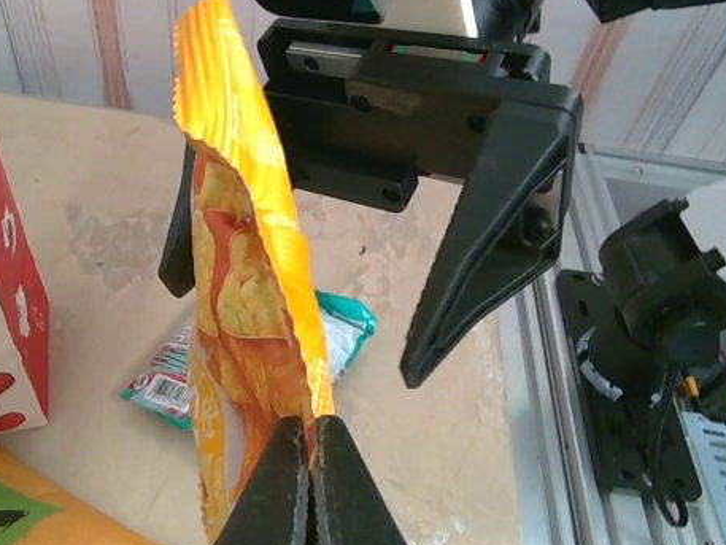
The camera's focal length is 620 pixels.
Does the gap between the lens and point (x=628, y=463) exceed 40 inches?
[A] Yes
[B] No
B
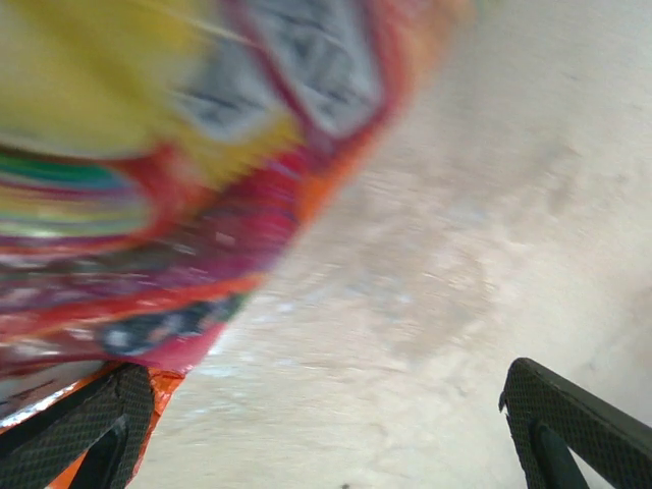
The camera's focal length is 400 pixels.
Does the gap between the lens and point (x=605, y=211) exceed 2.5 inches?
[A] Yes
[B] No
A
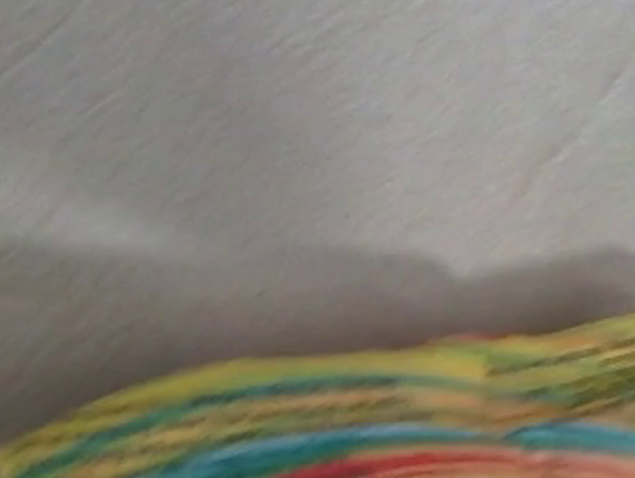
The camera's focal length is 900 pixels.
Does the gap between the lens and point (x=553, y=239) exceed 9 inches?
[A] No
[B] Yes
A
